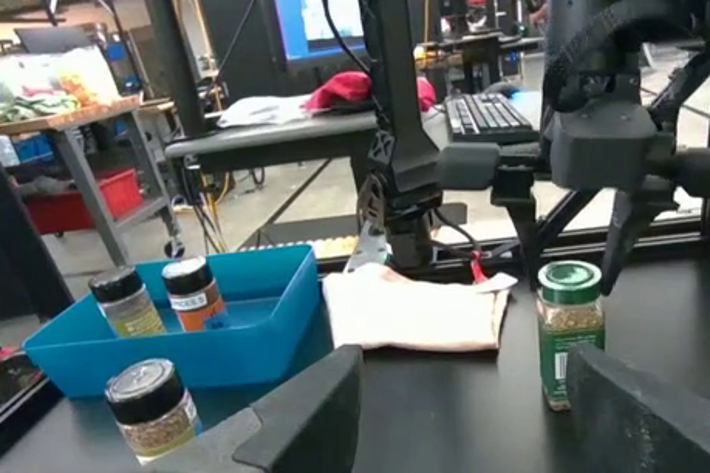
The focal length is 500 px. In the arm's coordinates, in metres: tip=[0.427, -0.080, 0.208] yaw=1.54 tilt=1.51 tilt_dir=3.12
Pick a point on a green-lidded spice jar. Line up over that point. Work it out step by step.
Green-lidded spice jar: pixel (568, 302)
Going straight down, the gripper lands: below the image
Offset right in the image ≈ 0.077 m
Offset up in the image ≈ 0.214 m
Image right, in the arm's axes = (cos(yaw), sin(yaw)) = (cos(1.54), sin(1.54)) = (0.031, 1.000)
Image up, in the arm's axes = (-sin(yaw), cos(yaw)) = (-1.000, 0.031)
Move = offset right × image right + offset up × image up = 0.077 × (0.031, 1.000) + 0.214 × (-1.000, 0.031) = (-0.212, 0.084) m
Target = tip + move = (0.427, -0.080) + (-0.212, 0.084) = (0.215, 0.004) m
Length of the move = √((-0.212)² + 0.084²) = 0.228 m
Lined up to begin with (within 0.02 m)? 0.228 ≥ 0.02, so no
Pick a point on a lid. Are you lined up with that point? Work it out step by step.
Lid: pixel (146, 390)
Going straight down, the gripper lands: below the image
Offset right in the image ≈ -0.196 m
Offset up in the image ≈ 0.162 m
Image right, in the arm's axes = (cos(yaw), sin(yaw)) = (cos(1.54), sin(1.54)) = (0.031, 1.000)
Image up, in the arm's axes = (-sin(yaw), cos(yaw)) = (-1.000, 0.031)
Move = offset right × image right + offset up × image up = -0.196 × (0.031, 1.000) + 0.162 × (-1.000, 0.031) = (-0.168, -0.191) m
Target = tip + move = (0.427, -0.080) + (-0.168, -0.191) = (0.259, -0.271) m
Length of the move = √((-0.168)² + (-0.191)²) = 0.254 m
Lined up (within 0.02 m)? 0.254 ≥ 0.02, so no
